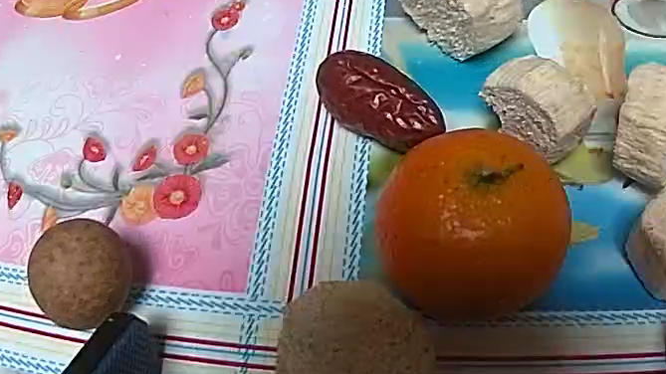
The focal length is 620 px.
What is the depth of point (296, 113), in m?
0.148
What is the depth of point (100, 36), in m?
0.165
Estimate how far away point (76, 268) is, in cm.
10.4
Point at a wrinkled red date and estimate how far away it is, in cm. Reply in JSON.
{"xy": [374, 99], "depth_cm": 13.5}
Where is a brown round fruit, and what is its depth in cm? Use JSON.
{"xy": [82, 275], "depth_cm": 10.4}
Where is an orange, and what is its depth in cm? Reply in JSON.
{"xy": [474, 216], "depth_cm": 10.0}
